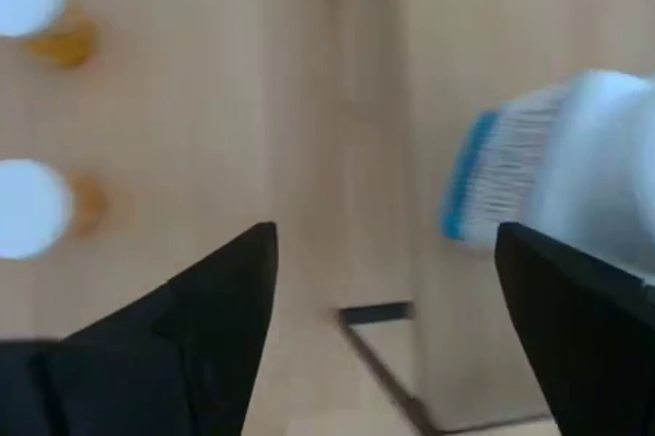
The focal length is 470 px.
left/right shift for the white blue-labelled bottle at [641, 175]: right 5 cm
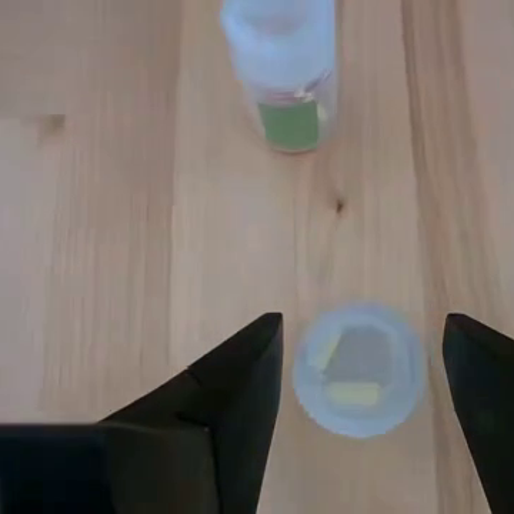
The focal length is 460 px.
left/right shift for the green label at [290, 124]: left 2 cm
